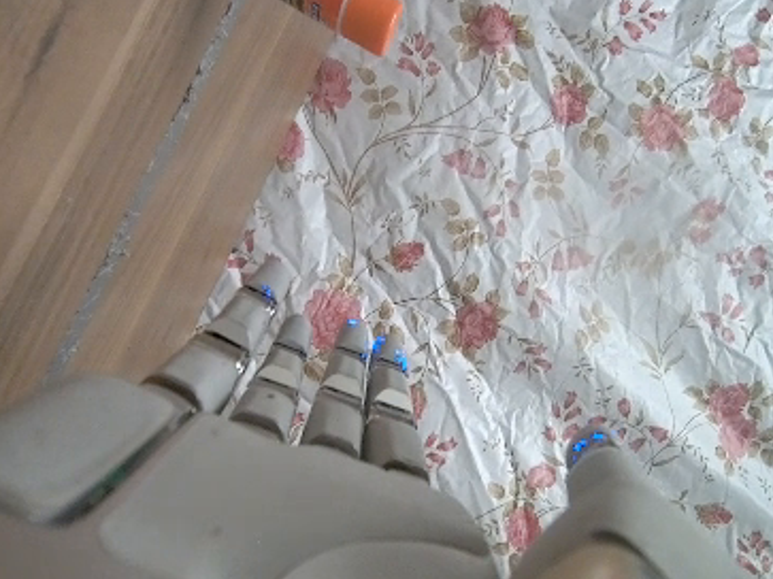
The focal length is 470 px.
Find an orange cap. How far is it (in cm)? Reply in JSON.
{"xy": [371, 18], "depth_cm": 24.5}
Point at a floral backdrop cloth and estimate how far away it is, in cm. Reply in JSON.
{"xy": [612, 190], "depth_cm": 59.6}
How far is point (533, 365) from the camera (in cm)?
59.2
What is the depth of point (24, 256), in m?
0.215
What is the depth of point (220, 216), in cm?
45.1
